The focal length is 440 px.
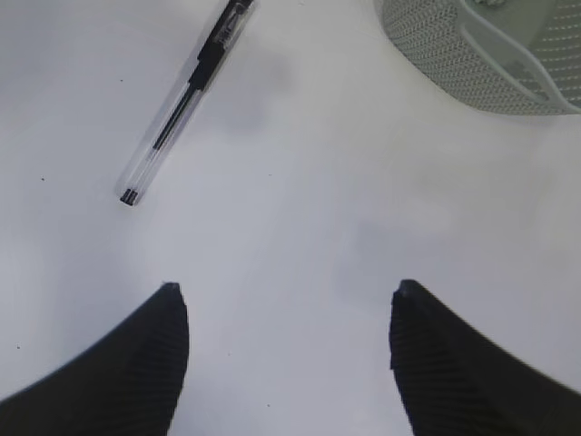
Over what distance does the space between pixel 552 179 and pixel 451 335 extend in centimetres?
34.3

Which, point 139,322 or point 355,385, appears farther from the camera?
point 355,385

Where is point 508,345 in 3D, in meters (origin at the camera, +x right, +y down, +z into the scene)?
(0.176, 0.118, 0.366)

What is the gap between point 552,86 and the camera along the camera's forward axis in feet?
0.804

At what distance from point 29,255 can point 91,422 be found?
22.8 centimetres

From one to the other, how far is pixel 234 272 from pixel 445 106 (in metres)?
0.199

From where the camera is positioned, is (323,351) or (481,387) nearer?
(481,387)

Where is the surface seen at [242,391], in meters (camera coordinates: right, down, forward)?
(-0.033, 0.128, 0.299)

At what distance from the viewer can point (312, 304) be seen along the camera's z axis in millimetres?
312

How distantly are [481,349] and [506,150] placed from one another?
1.028ft

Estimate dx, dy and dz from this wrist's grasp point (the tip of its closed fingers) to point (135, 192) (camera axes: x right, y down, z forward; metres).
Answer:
(-0.093, -0.031, 0.147)

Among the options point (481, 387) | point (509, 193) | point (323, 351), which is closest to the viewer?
point (481, 387)

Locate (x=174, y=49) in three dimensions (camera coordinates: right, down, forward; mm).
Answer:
(-73, -93, 277)

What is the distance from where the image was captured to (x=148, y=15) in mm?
271

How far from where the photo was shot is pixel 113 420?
0.236ft

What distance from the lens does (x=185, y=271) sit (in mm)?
284

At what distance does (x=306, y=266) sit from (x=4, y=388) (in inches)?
7.59

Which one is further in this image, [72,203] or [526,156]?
[526,156]

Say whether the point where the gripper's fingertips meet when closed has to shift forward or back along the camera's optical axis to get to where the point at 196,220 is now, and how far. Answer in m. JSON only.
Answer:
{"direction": "forward", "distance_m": 0.164}

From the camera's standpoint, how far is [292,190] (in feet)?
0.998

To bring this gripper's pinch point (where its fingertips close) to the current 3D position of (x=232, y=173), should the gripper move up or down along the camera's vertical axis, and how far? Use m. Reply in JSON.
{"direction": "up", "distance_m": 0.043}

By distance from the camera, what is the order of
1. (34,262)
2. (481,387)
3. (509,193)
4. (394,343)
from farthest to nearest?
1. (509,193)
2. (34,262)
3. (394,343)
4. (481,387)

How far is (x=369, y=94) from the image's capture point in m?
0.319

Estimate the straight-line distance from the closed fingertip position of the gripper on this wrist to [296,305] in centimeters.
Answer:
19.3

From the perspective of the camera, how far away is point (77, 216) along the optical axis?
264mm

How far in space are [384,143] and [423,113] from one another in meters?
0.040

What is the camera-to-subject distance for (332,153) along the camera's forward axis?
0.312 metres
